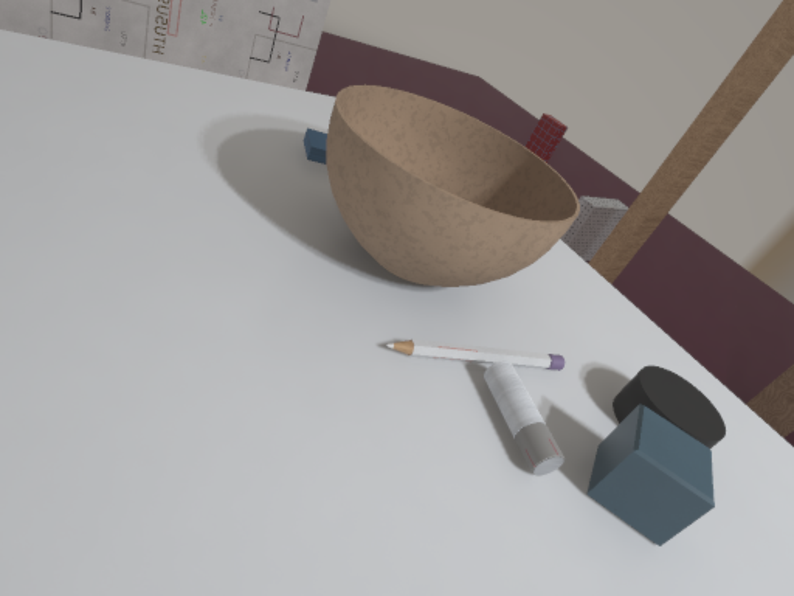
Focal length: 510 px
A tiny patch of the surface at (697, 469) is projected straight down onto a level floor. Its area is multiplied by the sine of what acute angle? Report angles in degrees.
90
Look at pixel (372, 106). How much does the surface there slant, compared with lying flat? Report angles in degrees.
85
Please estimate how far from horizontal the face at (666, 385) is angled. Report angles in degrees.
0
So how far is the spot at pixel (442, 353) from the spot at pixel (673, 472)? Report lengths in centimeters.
10.1
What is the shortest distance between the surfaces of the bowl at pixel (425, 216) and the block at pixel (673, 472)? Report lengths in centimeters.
7.9
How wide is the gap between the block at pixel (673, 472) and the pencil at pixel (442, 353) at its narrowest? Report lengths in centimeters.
4.5
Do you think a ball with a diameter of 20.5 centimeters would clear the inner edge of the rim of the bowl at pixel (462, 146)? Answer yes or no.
No.
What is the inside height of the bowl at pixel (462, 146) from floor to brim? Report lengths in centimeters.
6.4
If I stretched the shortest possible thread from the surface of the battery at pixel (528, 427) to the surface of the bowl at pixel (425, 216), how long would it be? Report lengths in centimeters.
4.1
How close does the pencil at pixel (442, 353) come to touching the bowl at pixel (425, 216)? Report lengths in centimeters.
3.1
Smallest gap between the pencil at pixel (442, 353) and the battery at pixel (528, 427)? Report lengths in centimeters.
0.7
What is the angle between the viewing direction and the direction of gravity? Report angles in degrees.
56
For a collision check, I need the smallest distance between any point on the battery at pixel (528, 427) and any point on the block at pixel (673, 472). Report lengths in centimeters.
1.5
